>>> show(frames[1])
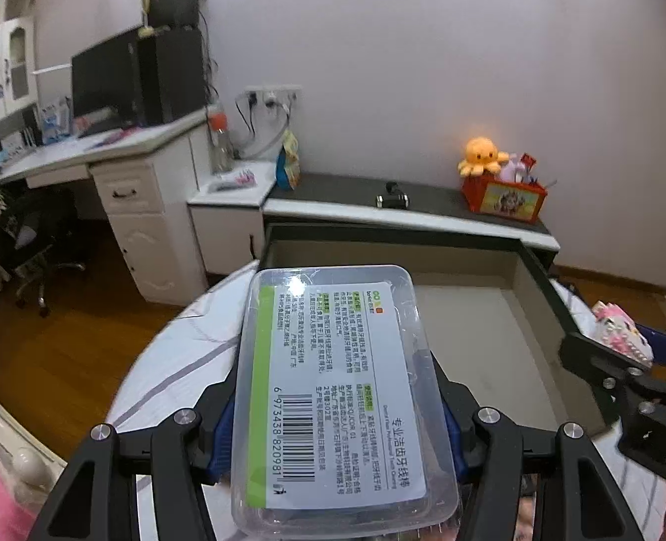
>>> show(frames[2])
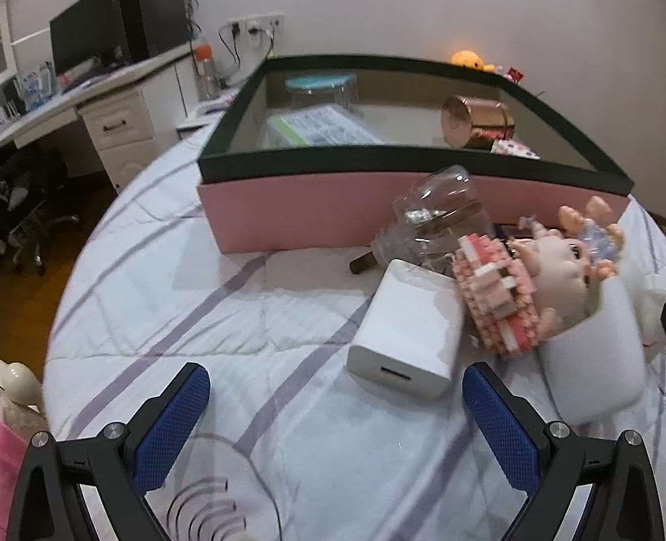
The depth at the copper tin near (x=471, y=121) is 20cm.
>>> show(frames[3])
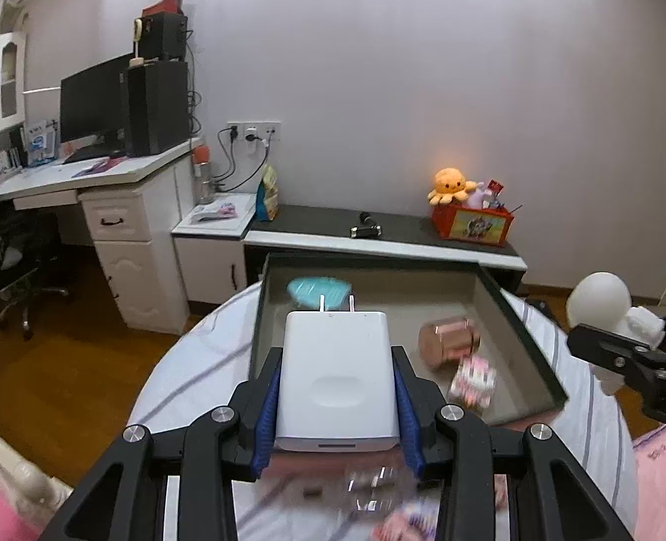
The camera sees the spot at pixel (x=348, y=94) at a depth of 114cm.
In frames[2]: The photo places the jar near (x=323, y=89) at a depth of 24cm.
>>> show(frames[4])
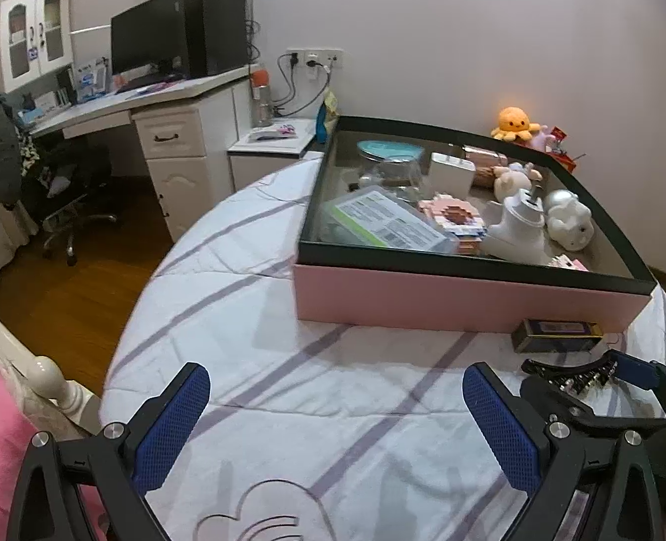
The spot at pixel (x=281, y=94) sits 123cm from the camera.
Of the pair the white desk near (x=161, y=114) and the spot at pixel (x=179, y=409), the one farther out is the white desk near (x=161, y=114).
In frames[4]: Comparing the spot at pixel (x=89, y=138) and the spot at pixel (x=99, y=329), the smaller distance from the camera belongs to the spot at pixel (x=99, y=329).
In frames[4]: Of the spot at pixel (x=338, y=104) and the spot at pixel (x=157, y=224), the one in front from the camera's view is the spot at pixel (x=338, y=104).
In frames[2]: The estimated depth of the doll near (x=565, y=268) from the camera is 10cm.
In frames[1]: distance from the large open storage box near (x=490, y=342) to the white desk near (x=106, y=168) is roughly 114cm
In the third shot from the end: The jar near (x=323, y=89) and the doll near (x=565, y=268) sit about 24cm from each other.
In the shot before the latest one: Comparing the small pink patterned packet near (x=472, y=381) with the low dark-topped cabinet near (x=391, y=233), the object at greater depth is the low dark-topped cabinet.
